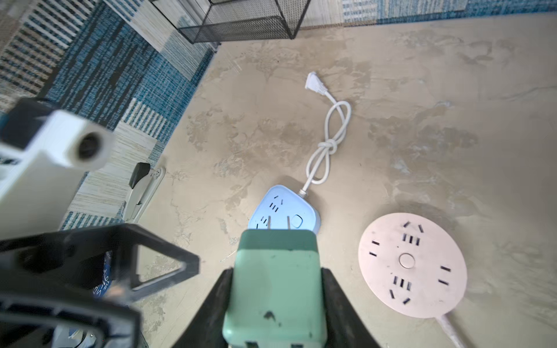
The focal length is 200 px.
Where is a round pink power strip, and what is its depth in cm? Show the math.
Location: (412, 266)
Edges: (383, 302), (441, 228)
Size in the image = √((441 - 383)² + (302 - 228)²) = 94 px
Physical size ≈ 9.8 cm
Depth = focal length · physical size / size in the image = 200 · 9.8 / 94 = 20.9 cm
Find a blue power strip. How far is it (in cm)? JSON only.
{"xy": [283, 212], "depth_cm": 30.1}
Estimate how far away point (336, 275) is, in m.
0.270
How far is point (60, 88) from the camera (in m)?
0.434
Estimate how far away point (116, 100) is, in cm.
51.4
